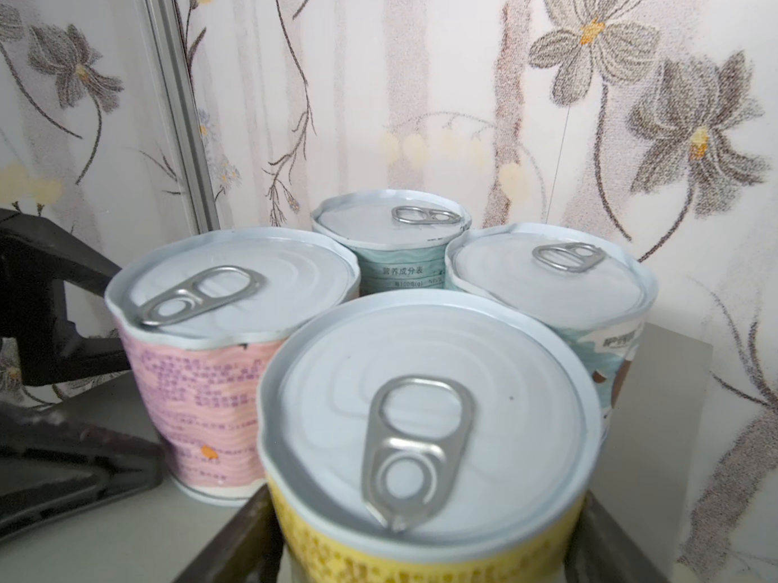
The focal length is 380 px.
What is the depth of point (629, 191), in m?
0.313
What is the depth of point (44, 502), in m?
0.107
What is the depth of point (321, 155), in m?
0.504
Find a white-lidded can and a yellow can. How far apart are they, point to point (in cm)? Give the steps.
White-lidded can: pixel (208, 303), depth ≈ 11.3 cm
Yellow can: pixel (429, 408), depth ≈ 8.2 cm
Offset across the image ≈ 6.8 cm
Depth offset = 11.3 − 8.2 = 3.1 cm
Total distance = √(offset across the image² + depth offset²) = √(6.8² + 3.1²) = 7.5 cm
